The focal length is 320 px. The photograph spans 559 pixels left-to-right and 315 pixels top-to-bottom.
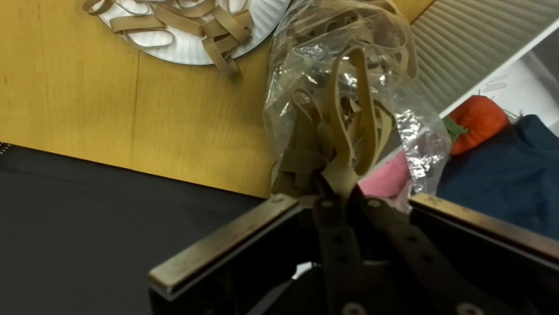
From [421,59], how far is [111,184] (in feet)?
1.503

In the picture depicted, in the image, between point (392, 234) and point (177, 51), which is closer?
point (392, 234)

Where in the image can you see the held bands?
(367, 105)

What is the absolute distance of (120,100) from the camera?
41.4cm

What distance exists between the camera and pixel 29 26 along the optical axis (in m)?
0.357

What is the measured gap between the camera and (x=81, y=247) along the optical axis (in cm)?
43.5

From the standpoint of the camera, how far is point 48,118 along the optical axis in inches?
16.97

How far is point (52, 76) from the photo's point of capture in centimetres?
39.3

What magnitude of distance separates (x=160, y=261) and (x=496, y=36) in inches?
18.04

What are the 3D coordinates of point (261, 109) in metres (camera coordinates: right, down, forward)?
(-0.023, -0.064, 0.424)

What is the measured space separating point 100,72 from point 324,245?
15.64 inches

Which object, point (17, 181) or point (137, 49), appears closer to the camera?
point (137, 49)

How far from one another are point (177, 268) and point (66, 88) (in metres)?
0.412

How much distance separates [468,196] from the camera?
0.386 meters

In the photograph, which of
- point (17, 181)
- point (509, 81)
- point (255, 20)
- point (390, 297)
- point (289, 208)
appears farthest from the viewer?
point (17, 181)

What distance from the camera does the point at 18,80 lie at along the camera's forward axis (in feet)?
1.300

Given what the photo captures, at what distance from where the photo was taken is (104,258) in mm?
434

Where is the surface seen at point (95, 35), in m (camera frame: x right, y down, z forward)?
(-0.207, -0.139, 0.363)
